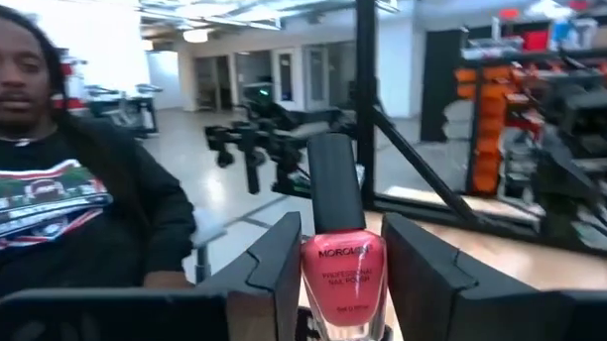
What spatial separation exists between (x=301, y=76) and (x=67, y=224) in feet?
15.891

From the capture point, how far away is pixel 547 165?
0.412 m

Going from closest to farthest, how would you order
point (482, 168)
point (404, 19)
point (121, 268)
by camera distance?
point (121, 268) < point (482, 168) < point (404, 19)

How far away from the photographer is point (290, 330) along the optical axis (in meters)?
0.083

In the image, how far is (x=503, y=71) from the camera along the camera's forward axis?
87.95 inches

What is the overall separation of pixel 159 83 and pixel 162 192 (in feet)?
15.679

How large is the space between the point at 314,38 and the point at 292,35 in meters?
0.363

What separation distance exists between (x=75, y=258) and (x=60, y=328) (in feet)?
2.385

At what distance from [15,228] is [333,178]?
2.344 ft

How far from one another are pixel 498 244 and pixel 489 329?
2.042 ft

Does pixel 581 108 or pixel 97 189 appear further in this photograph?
pixel 97 189

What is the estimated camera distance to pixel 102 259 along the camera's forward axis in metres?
0.644

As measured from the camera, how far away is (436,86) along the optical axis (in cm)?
345.4

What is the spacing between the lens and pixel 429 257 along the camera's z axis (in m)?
0.072

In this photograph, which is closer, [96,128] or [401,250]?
[401,250]

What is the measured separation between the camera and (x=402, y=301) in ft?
0.280

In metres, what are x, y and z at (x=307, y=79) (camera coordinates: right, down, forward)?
(0.074, -1.466, 5.172)

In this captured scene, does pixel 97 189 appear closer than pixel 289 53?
Yes

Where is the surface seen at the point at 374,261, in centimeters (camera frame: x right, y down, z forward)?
(2.0, 2.6, 9.1)

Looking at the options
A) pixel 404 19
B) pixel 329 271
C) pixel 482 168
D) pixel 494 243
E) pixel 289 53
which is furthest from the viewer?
pixel 289 53

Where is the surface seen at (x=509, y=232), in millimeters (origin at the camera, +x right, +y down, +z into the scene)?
(381, 115, 583)

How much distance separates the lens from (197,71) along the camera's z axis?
5.259 metres

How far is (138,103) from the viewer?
474.3 centimetres
